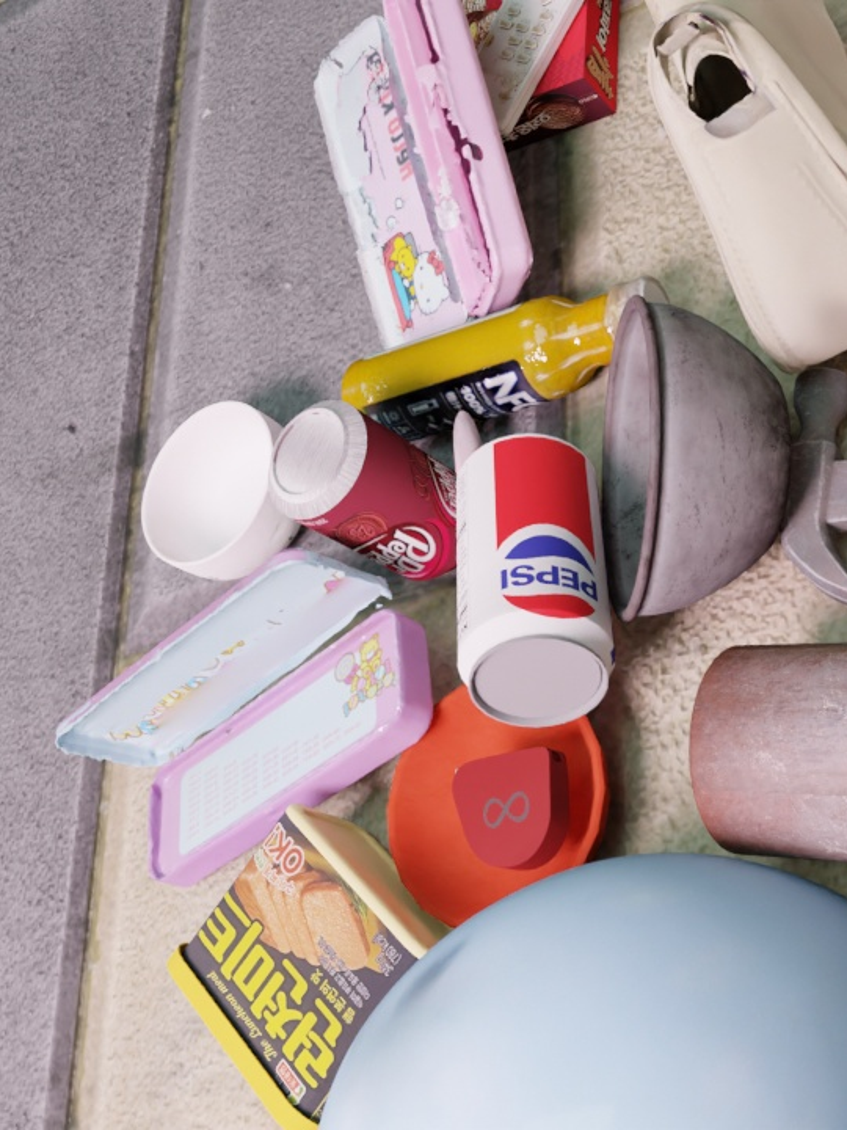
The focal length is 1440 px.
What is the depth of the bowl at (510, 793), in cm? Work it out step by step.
Endpoints: (456, 688), (456, 927)
Real span ≈ 11.4 cm
Span in the image = 927 - 688 = 239 px
Depth = focal length × real span / span in the image = 1440 × 11.4 / 239 = 68.7 cm
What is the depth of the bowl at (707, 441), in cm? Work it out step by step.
Endpoints: (664, 303), (654, 616)
Real span ≈ 14.1 cm
Span in the image = √((664 - 654)² + (616 - 303)²) = 313 px
Depth = focal length × real span / span in the image = 1440 × 14.1 / 313 = 64.9 cm
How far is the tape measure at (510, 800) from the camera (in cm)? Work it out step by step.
Endpoints: (510, 751), (510, 869)
Real span ≈ 5.3 cm
Span in the image = 869 - 751 = 118 px
Depth = focal length × real span / span in the image = 1440 × 5.3 / 118 = 64.7 cm
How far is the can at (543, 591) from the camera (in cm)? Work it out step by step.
Endpoints: (532, 434), (535, 728)
Real span ≈ 13.7 cm
Span in the image = √((535 - 532)² + (728 - 434)²) = 294 px
Depth = focal length × real span / span in the image = 1440 × 13.7 / 294 = 67.1 cm
